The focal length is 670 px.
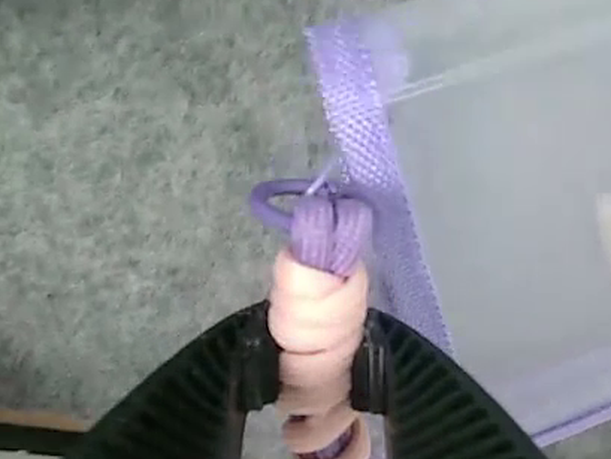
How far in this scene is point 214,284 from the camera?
0.202 metres

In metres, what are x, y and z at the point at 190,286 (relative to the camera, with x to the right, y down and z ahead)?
(-0.034, 0.017, 0.203)

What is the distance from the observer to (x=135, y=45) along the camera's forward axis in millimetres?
180

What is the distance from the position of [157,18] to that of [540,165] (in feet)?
0.370

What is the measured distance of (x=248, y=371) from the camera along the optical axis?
4.53 inches

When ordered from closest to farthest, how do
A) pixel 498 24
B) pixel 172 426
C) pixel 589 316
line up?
pixel 172 426, pixel 498 24, pixel 589 316

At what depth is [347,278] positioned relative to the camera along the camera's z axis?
114 millimetres

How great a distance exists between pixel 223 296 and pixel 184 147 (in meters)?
0.046

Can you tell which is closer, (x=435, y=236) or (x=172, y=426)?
(x=172, y=426)

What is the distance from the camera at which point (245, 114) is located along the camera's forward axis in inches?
7.33

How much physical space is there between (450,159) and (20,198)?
0.395 ft

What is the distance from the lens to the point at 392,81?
0.182 meters

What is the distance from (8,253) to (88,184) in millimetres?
31

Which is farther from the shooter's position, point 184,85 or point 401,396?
point 184,85

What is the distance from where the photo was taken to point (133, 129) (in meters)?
0.188

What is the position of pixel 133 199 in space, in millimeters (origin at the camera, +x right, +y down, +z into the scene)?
(-48, -8, 194)

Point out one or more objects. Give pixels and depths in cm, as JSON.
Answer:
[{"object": "translucent purple-edged plastic pouch", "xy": [571, 144], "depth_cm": 18.9}]

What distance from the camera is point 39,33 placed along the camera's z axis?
0.589ft
